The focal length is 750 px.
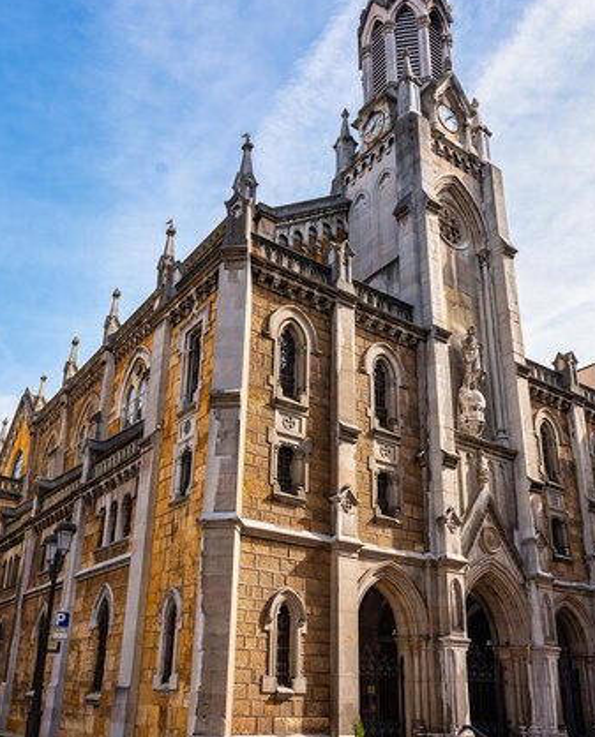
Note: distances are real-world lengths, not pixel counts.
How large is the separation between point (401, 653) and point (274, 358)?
8694mm

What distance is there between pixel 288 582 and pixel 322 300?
305 inches

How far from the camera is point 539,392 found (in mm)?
27652

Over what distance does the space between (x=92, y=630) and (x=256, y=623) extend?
26.4 ft

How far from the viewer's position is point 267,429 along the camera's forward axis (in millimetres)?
19377

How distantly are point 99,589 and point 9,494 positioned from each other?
891 inches

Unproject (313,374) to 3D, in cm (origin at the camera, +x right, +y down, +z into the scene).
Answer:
(44, 15, 2089)

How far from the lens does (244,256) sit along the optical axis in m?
19.9

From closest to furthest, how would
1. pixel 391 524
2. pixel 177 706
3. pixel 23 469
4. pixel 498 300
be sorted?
pixel 177 706 → pixel 391 524 → pixel 498 300 → pixel 23 469

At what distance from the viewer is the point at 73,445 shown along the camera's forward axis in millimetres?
34457

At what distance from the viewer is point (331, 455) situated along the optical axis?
20.4 meters

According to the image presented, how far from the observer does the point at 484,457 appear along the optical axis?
24458 millimetres

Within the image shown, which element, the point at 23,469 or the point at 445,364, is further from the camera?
the point at 23,469

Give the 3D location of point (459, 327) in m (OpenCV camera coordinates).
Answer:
(5.76, -1.48, 26.54)

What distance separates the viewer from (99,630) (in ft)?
76.4

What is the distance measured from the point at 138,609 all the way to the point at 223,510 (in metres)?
4.48

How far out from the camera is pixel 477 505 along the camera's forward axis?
76.2 feet

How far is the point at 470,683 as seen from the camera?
22.9m

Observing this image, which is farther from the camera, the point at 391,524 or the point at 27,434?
the point at 27,434

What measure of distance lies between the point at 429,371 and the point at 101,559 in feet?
38.6

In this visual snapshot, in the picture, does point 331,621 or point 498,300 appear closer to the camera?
point 331,621

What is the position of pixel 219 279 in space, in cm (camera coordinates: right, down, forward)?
(-206, -238, 1990)

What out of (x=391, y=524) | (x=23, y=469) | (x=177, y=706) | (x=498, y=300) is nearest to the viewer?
(x=177, y=706)
